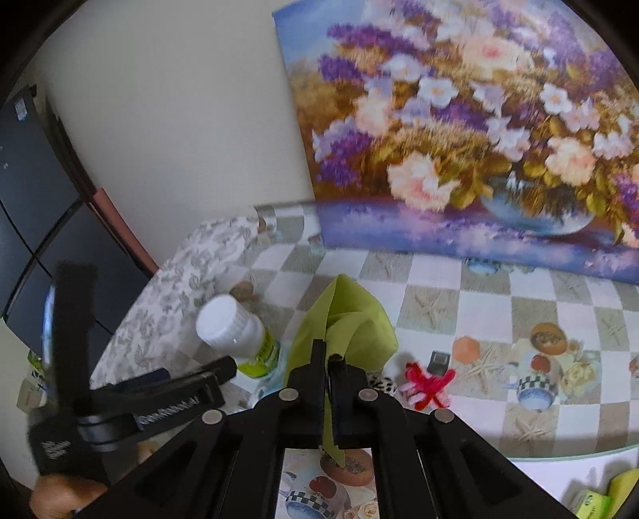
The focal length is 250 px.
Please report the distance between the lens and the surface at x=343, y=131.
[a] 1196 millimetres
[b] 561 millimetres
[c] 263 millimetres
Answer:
[c]
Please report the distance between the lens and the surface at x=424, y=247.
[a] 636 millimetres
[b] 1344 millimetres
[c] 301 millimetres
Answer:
[c]
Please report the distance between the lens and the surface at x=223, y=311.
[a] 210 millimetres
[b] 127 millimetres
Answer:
[a]
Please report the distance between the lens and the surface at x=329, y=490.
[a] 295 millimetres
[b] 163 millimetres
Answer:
[b]
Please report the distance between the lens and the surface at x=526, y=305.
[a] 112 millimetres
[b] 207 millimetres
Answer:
[b]
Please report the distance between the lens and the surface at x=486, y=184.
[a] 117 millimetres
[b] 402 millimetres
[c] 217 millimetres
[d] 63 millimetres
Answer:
[c]
